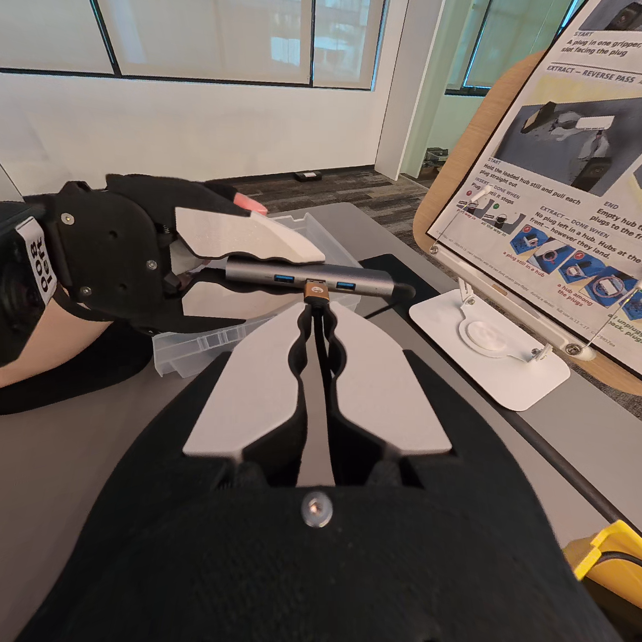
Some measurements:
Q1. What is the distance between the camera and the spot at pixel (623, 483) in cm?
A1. 31.6 centimeters

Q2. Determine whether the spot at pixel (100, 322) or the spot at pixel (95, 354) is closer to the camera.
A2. The spot at pixel (100, 322)

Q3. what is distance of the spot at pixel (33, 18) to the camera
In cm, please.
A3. 158.2 centimeters

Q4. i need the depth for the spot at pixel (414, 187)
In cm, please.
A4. 306.7 centimeters

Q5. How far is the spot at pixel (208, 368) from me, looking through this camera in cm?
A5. 8.8 centimeters

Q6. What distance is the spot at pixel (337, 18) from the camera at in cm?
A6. 230.0 centimeters

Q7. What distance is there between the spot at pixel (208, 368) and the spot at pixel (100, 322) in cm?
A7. 30.3 centimeters

